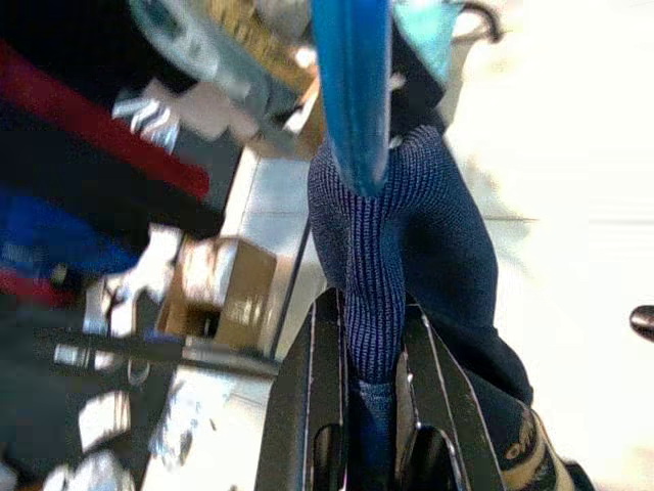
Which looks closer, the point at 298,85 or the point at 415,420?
the point at 415,420

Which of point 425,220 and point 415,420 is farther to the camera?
point 425,220

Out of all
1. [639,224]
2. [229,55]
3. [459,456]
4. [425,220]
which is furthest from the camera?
[639,224]

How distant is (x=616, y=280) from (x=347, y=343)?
0.965 metres

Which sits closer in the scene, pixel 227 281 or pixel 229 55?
pixel 229 55

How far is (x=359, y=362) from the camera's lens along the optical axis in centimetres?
7.6

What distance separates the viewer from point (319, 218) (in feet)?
0.285

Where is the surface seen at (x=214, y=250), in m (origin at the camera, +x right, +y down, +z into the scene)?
(-0.294, 0.016, 1.069)

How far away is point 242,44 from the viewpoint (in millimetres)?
454

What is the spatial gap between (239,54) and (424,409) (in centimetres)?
44.4

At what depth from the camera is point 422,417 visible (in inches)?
2.54

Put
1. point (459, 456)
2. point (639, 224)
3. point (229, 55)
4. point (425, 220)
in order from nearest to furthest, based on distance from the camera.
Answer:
point (459, 456) → point (425, 220) → point (229, 55) → point (639, 224)

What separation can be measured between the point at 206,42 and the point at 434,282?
369mm

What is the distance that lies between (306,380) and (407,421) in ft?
0.059

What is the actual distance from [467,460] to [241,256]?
103.7 cm

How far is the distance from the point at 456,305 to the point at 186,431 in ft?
4.104

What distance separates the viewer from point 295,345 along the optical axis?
0.262 feet

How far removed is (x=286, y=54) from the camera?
0.521m

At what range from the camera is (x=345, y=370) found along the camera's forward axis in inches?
2.87

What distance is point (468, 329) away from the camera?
0.130 meters

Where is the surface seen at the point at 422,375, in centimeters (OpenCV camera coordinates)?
(1.6, 2.2, 7.1)

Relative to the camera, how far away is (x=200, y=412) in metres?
1.180

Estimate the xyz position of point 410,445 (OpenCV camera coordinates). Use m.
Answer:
(0.013, 0.032, 0.066)
